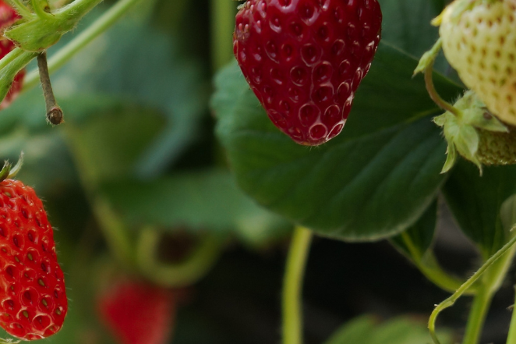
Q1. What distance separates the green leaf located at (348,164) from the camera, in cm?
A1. around 36.2 cm

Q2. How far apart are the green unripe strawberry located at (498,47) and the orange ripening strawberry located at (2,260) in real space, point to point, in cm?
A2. around 10.9 cm

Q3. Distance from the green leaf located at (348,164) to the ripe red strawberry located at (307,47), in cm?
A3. around 7.0 cm

